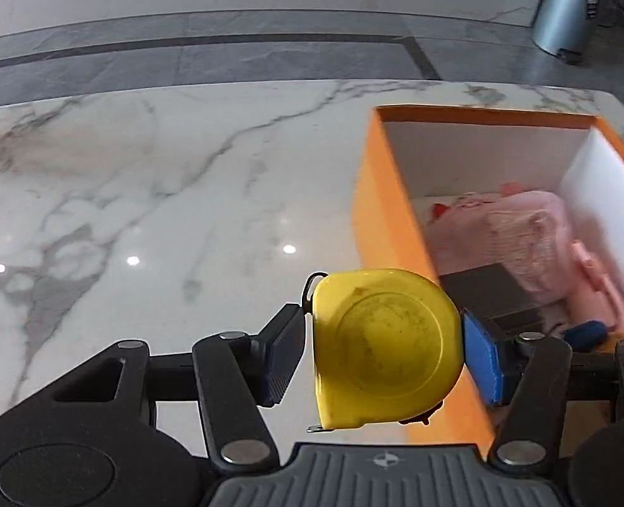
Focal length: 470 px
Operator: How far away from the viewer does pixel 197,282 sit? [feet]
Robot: 1.2 feet
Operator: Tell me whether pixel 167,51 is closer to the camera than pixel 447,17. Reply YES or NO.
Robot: YES
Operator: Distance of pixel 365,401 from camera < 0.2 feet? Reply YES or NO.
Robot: NO
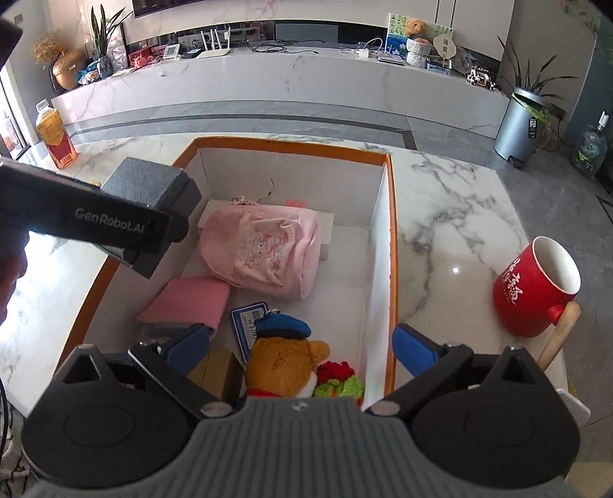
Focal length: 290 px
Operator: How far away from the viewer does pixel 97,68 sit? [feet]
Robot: 4.5 feet
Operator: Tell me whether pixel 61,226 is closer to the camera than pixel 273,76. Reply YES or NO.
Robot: YES
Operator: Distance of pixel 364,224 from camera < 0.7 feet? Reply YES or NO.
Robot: NO
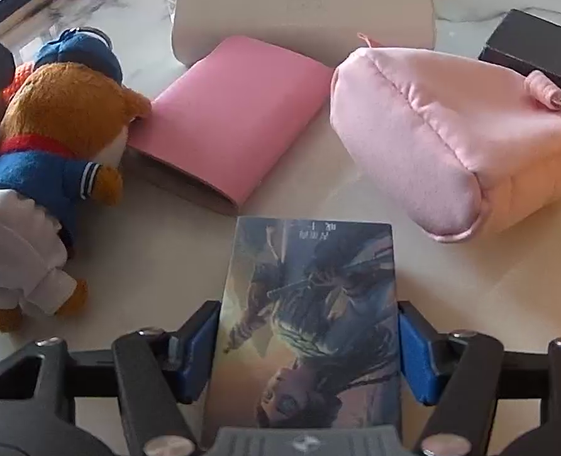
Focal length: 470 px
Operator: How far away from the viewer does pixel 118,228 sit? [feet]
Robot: 0.7 feet
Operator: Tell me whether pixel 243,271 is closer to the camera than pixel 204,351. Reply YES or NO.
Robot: NO
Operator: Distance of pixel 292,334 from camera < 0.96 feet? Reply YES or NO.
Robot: YES
